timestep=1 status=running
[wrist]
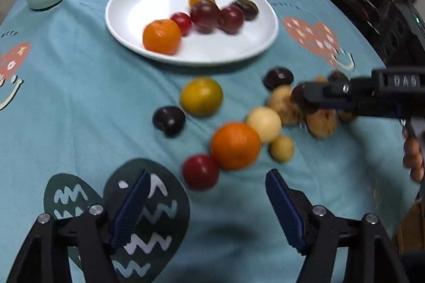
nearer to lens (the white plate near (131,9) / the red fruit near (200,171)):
the red fruit
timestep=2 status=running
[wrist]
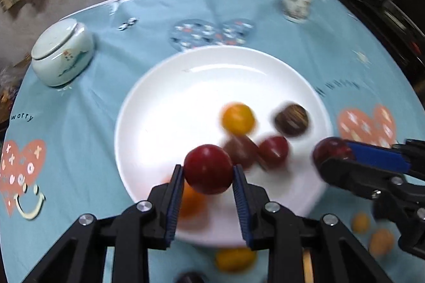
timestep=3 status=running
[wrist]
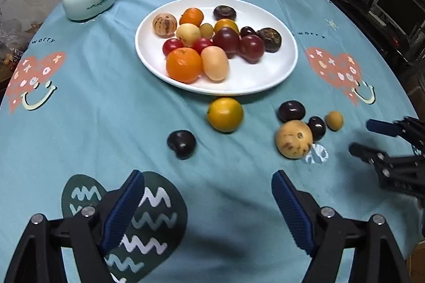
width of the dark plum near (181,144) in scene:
0.027 meters
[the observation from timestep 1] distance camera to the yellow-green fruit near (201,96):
0.179 meters
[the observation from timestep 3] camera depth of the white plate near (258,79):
0.267 meters
